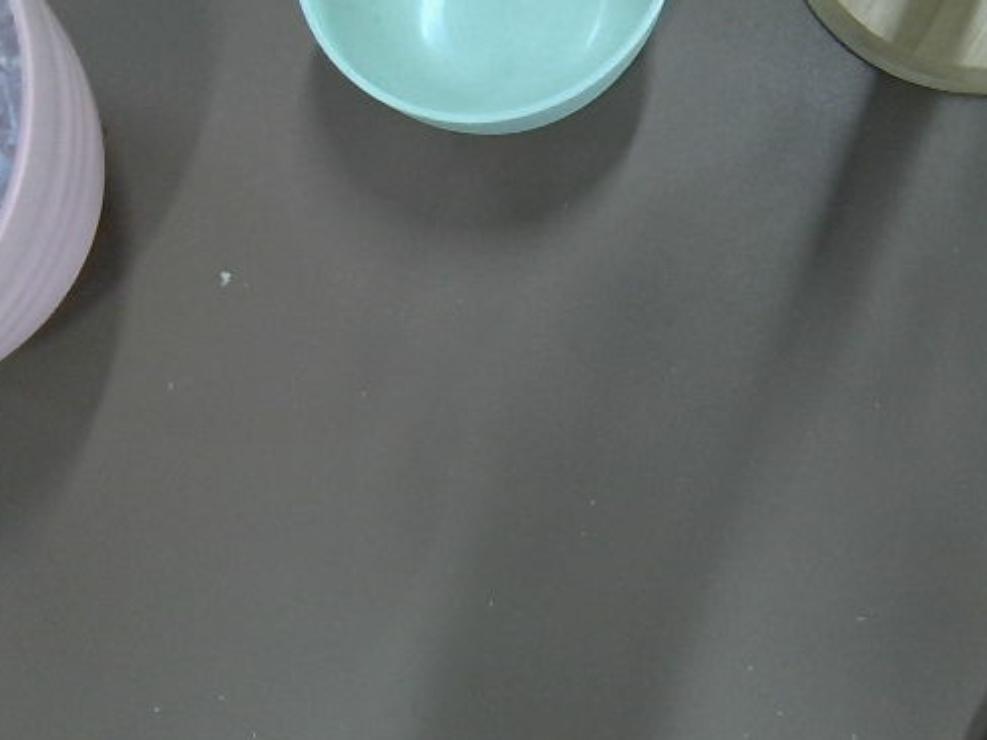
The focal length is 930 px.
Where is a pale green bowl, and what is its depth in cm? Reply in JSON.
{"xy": [481, 31], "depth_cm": 36.5}
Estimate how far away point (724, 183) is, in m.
0.36
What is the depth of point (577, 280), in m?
0.36
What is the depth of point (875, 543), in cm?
34.0
